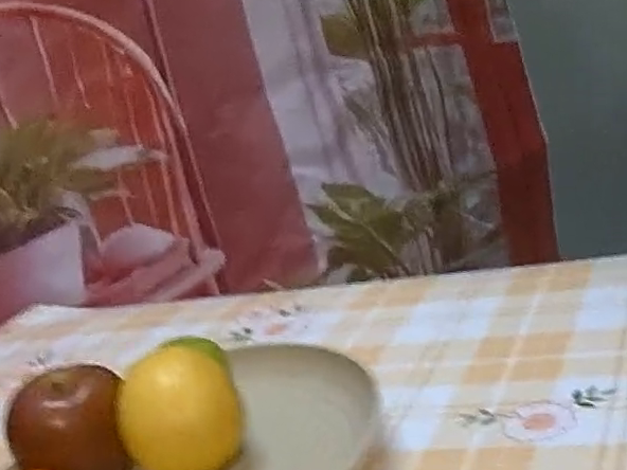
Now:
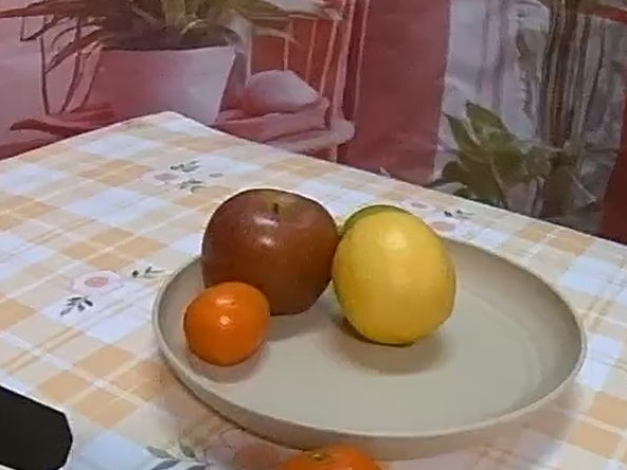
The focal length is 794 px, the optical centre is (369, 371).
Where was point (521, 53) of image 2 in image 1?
[358, 116]
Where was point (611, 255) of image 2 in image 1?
[450, 290]
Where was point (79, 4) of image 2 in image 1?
out of view
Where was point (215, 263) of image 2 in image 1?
[22, 459]
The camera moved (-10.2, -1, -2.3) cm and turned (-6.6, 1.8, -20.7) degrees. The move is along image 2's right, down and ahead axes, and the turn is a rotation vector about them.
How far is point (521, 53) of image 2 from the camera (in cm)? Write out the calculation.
Match in image 1: (358, 116)
Lens distortion: too large to triangulate
Depth by eye ≈ 91.2 cm
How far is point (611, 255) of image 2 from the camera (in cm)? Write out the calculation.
Match in image 1: (450, 290)
Lens distortion: too large to triangulate
Depth by eye ≈ 51.3 cm
